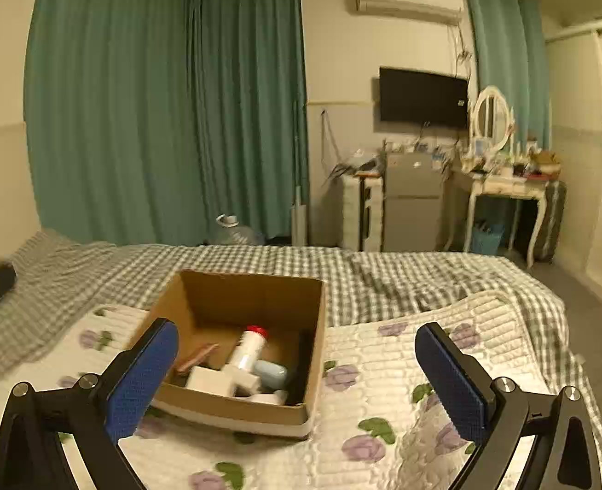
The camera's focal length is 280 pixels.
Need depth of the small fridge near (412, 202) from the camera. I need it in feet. 5.8 feet
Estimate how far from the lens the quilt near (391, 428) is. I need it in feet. 0.9 feet
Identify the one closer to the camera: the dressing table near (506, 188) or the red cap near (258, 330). The red cap
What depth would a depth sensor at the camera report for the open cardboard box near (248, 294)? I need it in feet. 1.3 feet
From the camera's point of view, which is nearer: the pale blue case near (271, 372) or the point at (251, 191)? The pale blue case near (271, 372)
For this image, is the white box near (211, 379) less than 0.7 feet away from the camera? No
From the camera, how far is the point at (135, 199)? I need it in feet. 4.5 feet
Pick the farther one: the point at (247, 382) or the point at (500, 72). The point at (500, 72)
